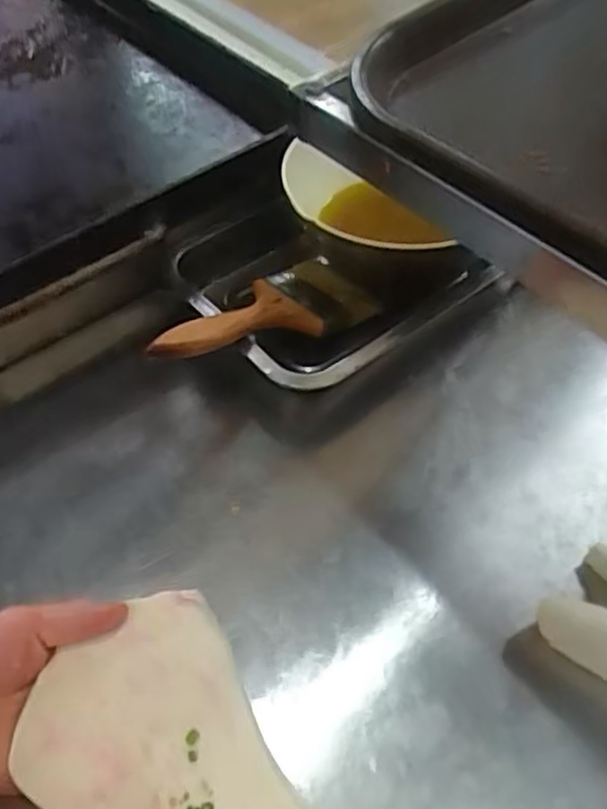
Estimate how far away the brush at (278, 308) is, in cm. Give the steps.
Edge pixels: (151, 354), (352, 283)
Real size across the view ≈ 15.0 cm
Size in pixels = √((352 - 151)² + (354 - 283)²) = 213 px
Focal length ≈ 700 px
Depth = focal length · real size / size in pixels = 700 · 15.0 / 213 = 49.3 cm
